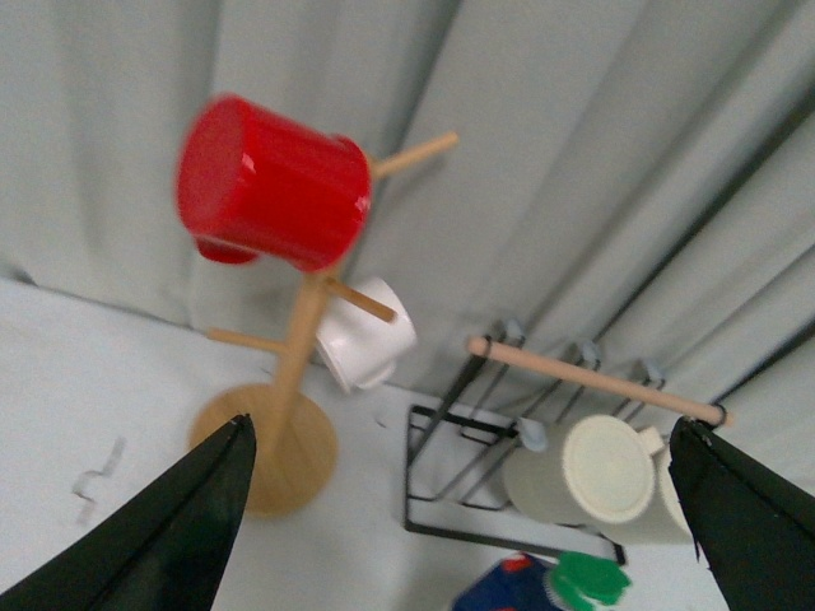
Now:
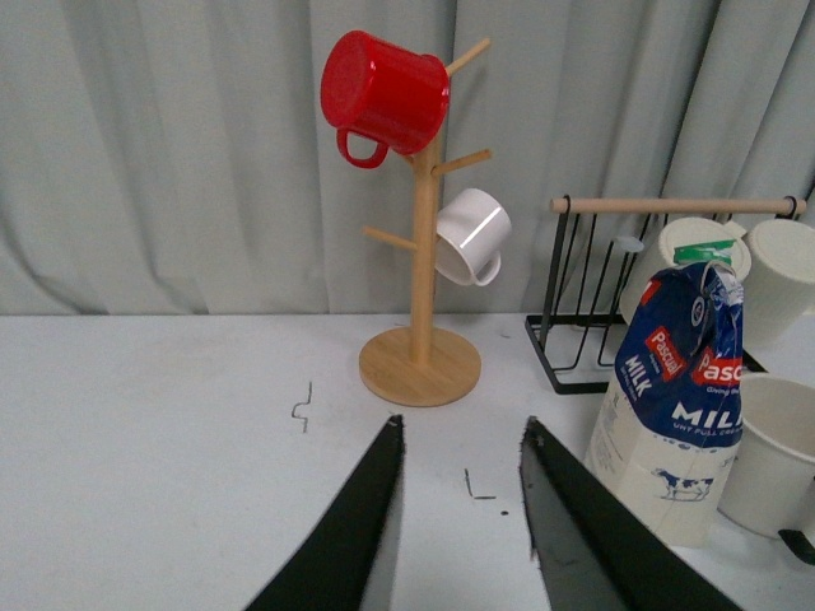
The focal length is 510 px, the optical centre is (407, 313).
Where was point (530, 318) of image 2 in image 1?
[415, 410]
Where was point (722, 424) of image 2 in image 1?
out of view
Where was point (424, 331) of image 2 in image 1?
[275, 429]
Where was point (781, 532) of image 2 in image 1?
out of view
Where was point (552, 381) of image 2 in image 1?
[403, 512]
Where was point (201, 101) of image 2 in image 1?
[37, 47]
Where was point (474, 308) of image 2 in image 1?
hidden
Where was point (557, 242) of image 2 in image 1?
[461, 375]
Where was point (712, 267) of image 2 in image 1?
out of view
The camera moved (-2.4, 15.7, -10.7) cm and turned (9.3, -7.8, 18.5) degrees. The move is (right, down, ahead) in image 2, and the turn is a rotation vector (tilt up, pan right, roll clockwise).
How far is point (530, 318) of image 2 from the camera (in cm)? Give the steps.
Same point in image 1: (415, 410)
Lens distortion: small
Without the rotation = (415, 410) rotated by (-9.3, 7.8, -18.5) degrees = (532, 481)
Disparity in y = 481 - 318 = 163 px
Pixels from centre = 481 - 313 = 168 px
Depth = (focal length * move down - pixels from centre * move ahead) / disparity = (510 * 15.7 - 168 * (-10.7)) / 163 = (8007 - (-1797.6)) / 163 = 9804.6 / 163 = 60.2 cm
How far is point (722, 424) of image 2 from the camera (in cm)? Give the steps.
Same point in image 1: out of view, so can't triangulate
Depth ≈ 27.8 cm
